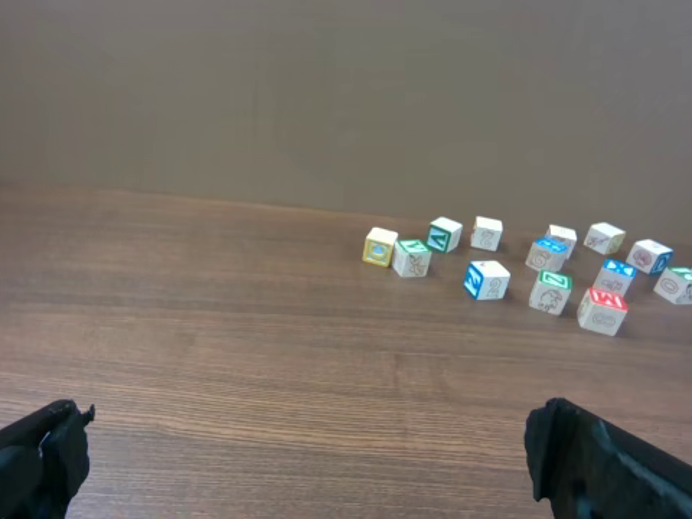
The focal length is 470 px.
Query: How far off are the gripper fingertips from the small wooden cube located at 488,276? Roughly is fine.
Result: approx. 403 millimetres
Query: side-to-side offset of the pale wooden cube located at 599,315 from fingertips
Roughly is fine.
Result: 266 millimetres right
Query: How far does the hand need to go straight ahead to be even with the pale wooden cube located at 599,315? Roughly is fine.
Result: approx. 297 millimetres
